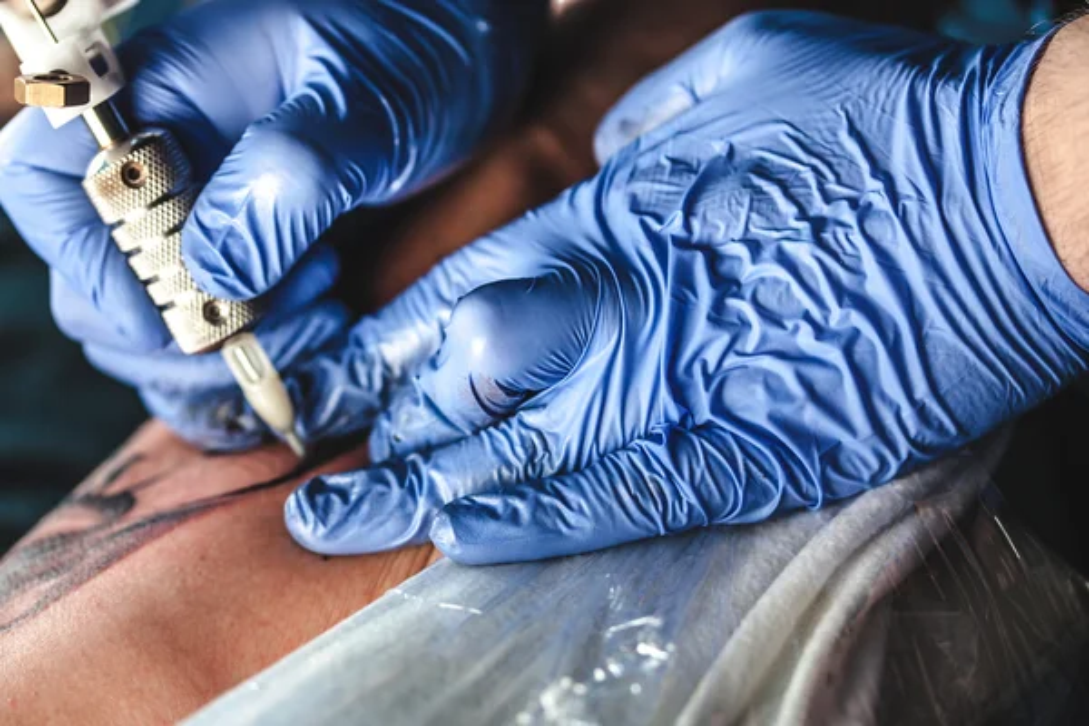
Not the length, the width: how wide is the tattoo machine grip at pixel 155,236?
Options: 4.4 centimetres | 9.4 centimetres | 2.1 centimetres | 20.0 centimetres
2.1 centimetres
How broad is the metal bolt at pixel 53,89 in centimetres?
0.8 centimetres.
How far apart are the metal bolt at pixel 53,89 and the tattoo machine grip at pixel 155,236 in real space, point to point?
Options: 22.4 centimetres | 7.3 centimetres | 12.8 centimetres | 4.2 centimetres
4.2 centimetres
